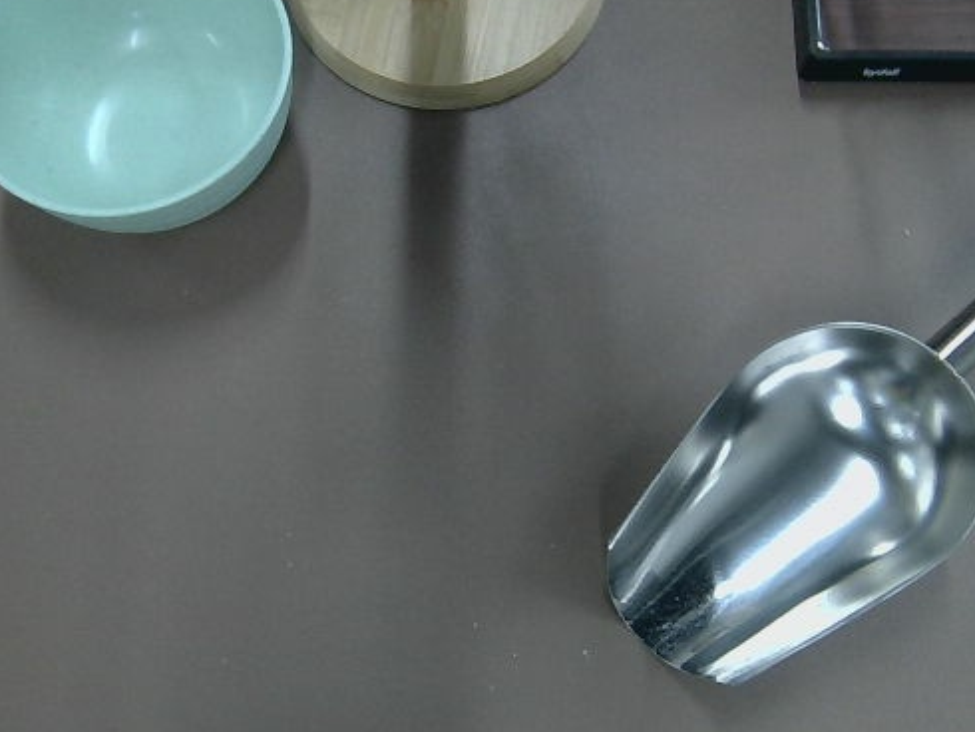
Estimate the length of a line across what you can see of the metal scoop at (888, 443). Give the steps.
Real span ≈ 9.2 cm
Opposite edges: (819, 327), (952, 549)
Span in the image = √((952 − 819)² + (549 − 327)²) = 259 px
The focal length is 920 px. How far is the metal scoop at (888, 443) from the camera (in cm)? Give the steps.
Depth = focal length × real span / span in the image = 920 × 9.2 / 259 = 32.7 cm
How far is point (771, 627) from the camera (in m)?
0.34
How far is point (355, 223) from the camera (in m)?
0.40
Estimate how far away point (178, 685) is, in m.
0.36
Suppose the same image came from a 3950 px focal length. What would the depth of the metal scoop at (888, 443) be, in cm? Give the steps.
Depth = focal length × real span / span in the image = 3950 × 9.2 / 259 = 140.3 cm
